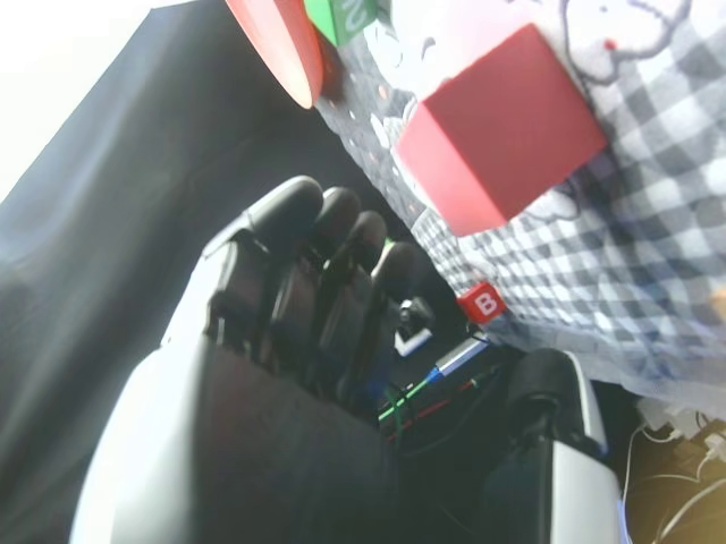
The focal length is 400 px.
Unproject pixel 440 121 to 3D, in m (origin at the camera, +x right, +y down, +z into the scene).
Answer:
(0.021, -0.057, 0.118)

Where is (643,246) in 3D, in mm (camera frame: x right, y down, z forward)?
(101, -23, 142)

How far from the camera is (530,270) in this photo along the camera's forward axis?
0.258 meters

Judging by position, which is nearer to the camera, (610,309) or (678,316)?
(678,316)

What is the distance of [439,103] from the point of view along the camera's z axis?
11.7 centimetres

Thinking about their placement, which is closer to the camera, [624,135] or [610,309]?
[624,135]

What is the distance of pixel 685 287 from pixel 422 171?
105 millimetres

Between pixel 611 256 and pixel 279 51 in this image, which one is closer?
pixel 611 256

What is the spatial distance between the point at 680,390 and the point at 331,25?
0.834 feet

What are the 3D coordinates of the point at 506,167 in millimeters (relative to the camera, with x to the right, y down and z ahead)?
(42, -45, 123)

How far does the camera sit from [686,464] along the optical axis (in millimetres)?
826

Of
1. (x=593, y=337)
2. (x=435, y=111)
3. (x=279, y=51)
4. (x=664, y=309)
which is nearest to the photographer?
(x=435, y=111)

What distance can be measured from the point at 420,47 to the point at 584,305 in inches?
6.41

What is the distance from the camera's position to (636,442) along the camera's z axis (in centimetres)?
89.4

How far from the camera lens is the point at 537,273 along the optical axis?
251 mm

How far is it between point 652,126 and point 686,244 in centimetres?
4.1

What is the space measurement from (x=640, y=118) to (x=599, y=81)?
0.056 ft

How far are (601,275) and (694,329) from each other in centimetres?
4.7

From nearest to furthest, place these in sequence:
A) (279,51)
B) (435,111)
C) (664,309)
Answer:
(435,111), (664,309), (279,51)

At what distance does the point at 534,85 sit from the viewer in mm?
121

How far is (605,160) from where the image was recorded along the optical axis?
0.438 ft

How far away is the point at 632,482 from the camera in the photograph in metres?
0.889

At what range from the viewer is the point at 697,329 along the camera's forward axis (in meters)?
0.145
